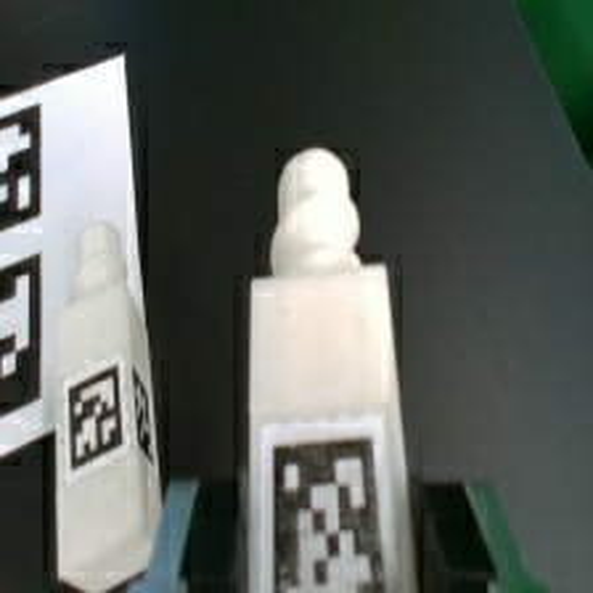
> How much further away from here is the spot at pixel (491, 236) than the spot at pixel (215, 467)?
[A] 0.7 inches
[B] 1.3 inches
B
> How far off is the spot at pixel (234, 348) from whoever took this picture?
[A] 5.0 inches
[B] 8.0 inches
B
> How far off is the spot at pixel (30, 276) from whoever took this picture?
[A] 8.3 inches
[B] 13.4 inches
A
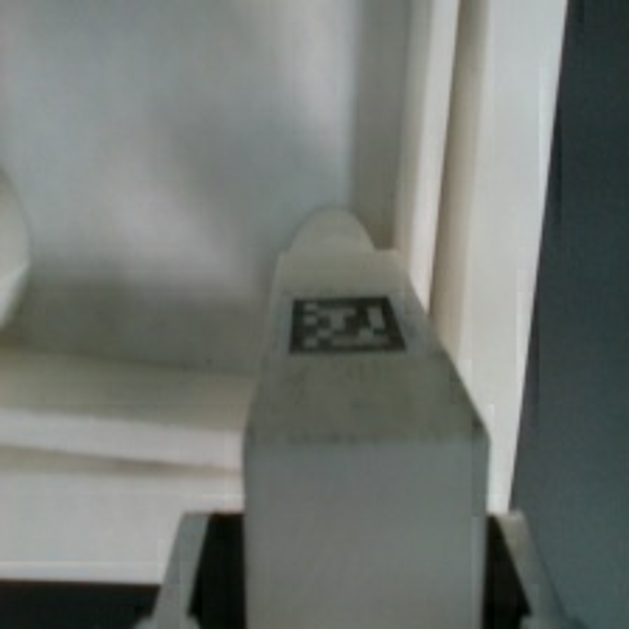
> How much further away from here is the spot at pixel (532, 422) than the spot at pixel (18, 63)?
[A] 9.6 inches
[B] 4.8 inches
[C] 2.4 inches
[D] 1.2 inches
D
> How far off is the spot at pixel (220, 363) from whoever took this picture?
[A] 60.5 inches
[B] 6.0 inches
[C] 12.9 inches
[D] 28.0 inches
B
> How far off is the spot at pixel (301, 102) from whoever took this picture?
[A] 5.5 inches
[B] 11.3 inches
[C] 7.9 inches
A
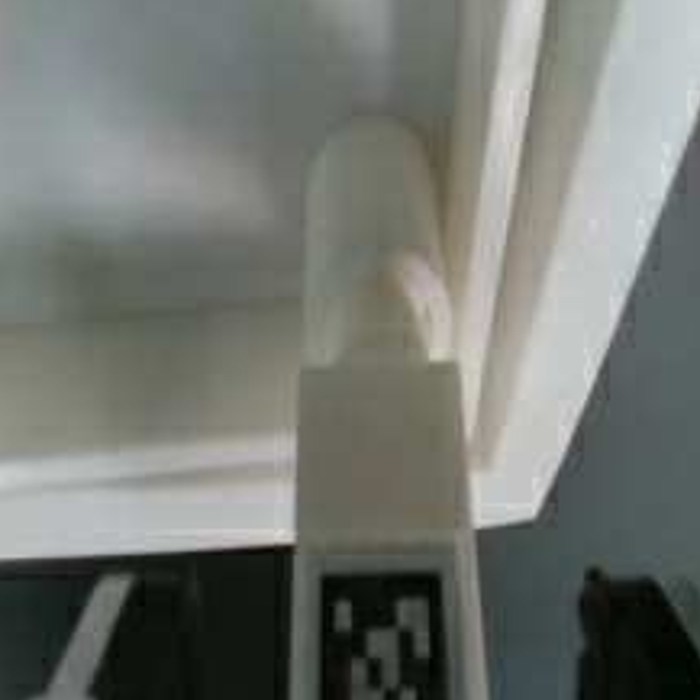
> How much further away from here is the spot at pixel (246, 314) than the spot at pixel (559, 95)?
[A] 2.0 inches
[B] 1.2 inches
A
> How far off is the leg @ (385, 408) from whoever took this picture?
[A] 2.0 inches
[B] 12.5 inches
[C] 6.7 inches
[D] 3.7 inches
D
> How far off is the spot at pixel (488, 382) from whoever took this picture?
[A] 9.4 inches
[B] 5.1 inches
B
